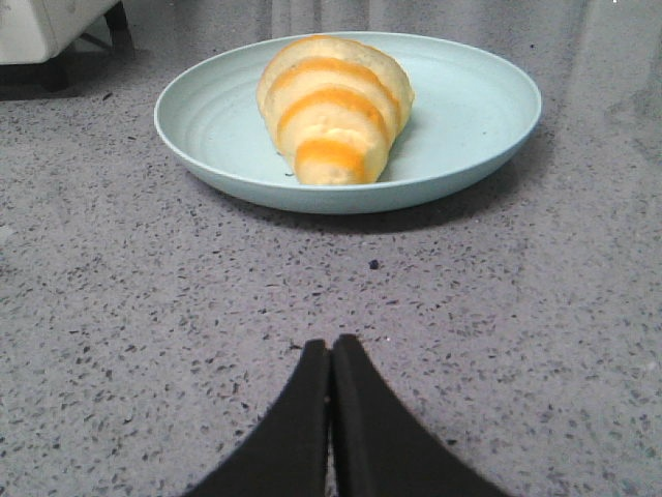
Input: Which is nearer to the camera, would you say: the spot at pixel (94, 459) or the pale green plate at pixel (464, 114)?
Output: The nearer one is the spot at pixel (94, 459).
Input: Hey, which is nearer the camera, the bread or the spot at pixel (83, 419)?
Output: The spot at pixel (83, 419), by the look of it.
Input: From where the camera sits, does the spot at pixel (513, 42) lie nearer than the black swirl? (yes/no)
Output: No black swirl in view, so I can't say.
